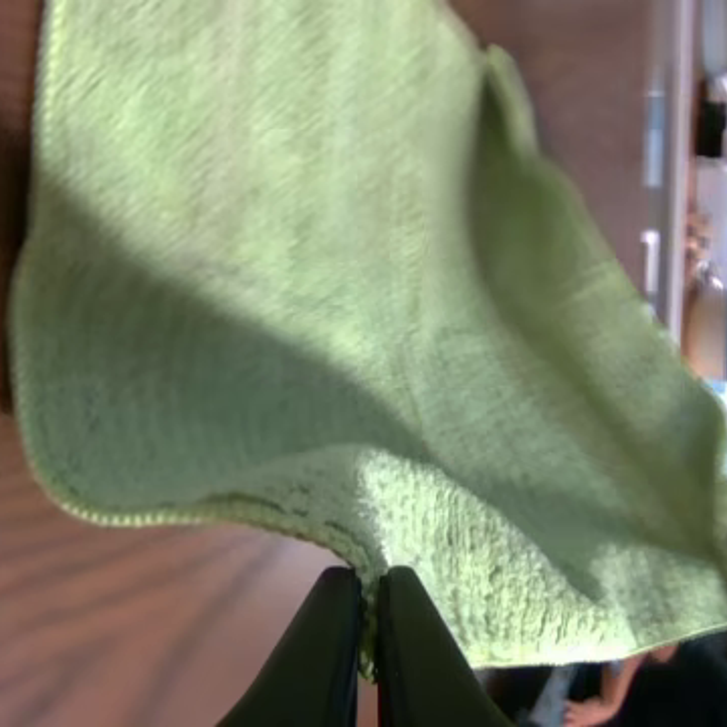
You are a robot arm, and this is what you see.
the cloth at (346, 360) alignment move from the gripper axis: left by 0.2 inches, down by 1.1 inches
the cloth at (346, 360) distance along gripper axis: 5.5 inches
